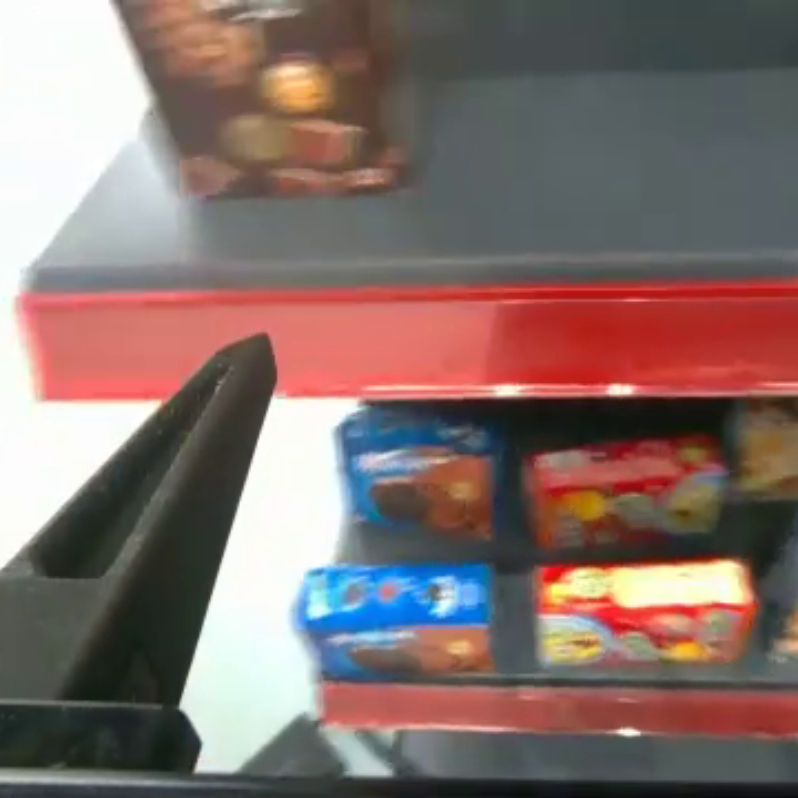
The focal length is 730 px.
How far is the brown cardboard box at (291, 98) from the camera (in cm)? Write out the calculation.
Actual size ≈ 8.0 cm
Edge pixels: (156, 98), (386, 98)
Apparent size = 386 - 156 = 230 px
Distance = focal length · actual size / apparent size = 730 · 8.0 / 230 = 25.4 cm
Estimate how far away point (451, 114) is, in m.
0.31
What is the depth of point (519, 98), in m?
0.32
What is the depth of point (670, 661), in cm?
53.1
